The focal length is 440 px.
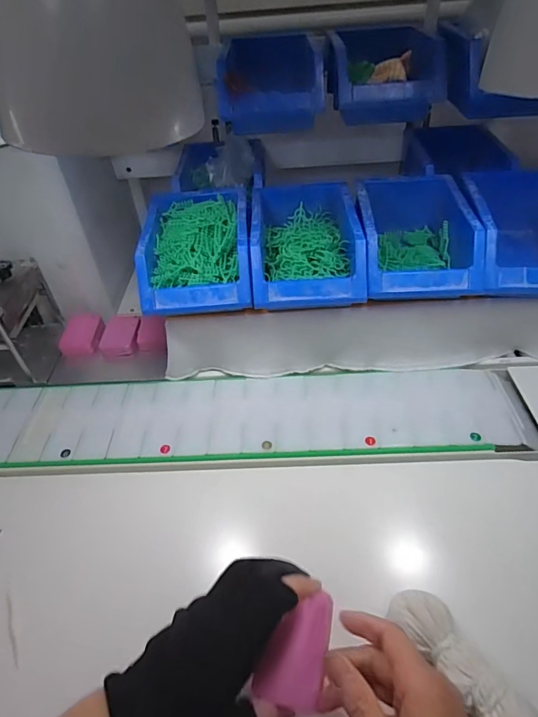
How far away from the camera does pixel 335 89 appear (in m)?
0.515

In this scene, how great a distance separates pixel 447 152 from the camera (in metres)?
0.653

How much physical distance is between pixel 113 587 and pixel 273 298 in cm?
40.7

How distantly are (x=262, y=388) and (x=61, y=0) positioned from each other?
0.408 meters

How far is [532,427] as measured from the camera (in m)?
0.503

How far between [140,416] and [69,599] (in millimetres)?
205

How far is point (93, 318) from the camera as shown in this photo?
26.16 inches

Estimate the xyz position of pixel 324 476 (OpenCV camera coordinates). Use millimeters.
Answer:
(95, 200, 750)

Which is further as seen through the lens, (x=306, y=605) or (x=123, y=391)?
(x=123, y=391)

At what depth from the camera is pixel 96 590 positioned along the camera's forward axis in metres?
0.517

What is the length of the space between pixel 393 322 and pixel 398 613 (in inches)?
12.12

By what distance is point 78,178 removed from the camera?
60.9cm

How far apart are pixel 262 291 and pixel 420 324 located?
202 mm

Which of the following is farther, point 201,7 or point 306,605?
point 201,7

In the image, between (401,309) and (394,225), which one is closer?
(401,309)

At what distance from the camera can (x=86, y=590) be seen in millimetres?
502

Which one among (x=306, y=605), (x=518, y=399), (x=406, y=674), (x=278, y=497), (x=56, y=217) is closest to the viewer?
(x=406, y=674)

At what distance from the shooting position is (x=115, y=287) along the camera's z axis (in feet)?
2.314

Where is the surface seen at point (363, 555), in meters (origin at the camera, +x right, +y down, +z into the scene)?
(0.158, 0.329, 0.735)

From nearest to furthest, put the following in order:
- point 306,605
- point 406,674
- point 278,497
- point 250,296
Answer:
1. point 406,674
2. point 306,605
3. point 250,296
4. point 278,497

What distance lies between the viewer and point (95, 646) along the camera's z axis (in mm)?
461

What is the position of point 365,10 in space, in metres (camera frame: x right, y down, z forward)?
(0.143, -0.515, 0.652)

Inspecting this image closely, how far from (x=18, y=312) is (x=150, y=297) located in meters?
0.210
